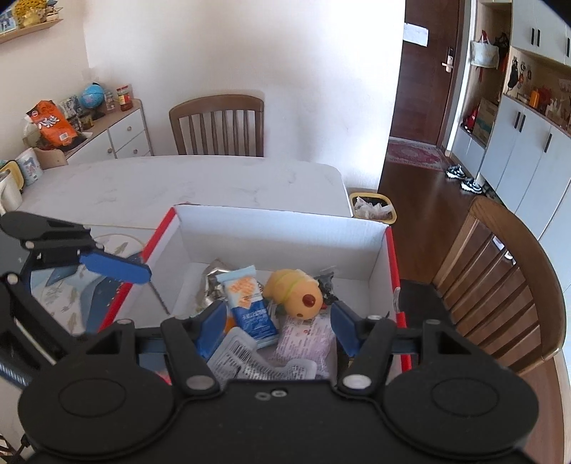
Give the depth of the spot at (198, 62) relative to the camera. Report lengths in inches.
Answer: 39 inches
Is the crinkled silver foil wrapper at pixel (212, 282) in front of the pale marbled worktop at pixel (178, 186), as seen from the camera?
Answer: yes
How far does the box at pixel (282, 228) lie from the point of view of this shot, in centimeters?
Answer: 33 centimeters
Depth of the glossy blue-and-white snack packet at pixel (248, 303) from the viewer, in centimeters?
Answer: 29 centimeters
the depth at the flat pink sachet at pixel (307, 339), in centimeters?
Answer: 26 centimeters
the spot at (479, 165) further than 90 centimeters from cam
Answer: yes
